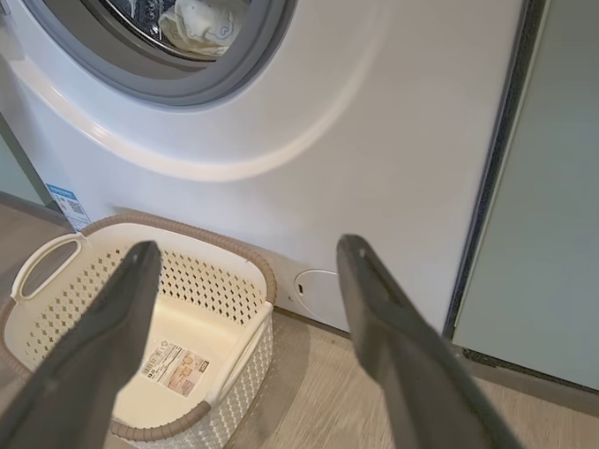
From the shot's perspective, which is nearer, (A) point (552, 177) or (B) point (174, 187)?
(A) point (552, 177)

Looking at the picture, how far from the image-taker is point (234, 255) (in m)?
0.497

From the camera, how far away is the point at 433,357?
0.245 ft

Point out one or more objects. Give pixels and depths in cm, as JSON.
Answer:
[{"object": "basket", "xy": [180, 290], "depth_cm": 60.0}, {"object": "clothes", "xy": [216, 3], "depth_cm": 44.2}]

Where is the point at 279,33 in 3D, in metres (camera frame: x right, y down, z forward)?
(-0.015, -0.143, 0.315)

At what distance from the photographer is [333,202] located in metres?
0.388

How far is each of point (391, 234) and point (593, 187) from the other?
0.149 m

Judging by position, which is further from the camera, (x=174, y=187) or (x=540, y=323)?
(x=174, y=187)

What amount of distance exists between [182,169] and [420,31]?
0.292 metres

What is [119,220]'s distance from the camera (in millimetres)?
550

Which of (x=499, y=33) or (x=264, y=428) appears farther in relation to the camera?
(x=264, y=428)

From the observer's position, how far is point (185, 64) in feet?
1.345

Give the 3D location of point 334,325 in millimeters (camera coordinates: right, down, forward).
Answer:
(42, 123, 543)

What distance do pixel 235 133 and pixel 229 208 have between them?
0.303 ft

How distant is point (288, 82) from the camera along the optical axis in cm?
34.0

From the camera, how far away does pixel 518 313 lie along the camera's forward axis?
0.392 metres

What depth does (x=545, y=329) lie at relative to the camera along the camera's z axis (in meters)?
0.392

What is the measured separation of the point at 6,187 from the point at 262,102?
60.6 centimetres
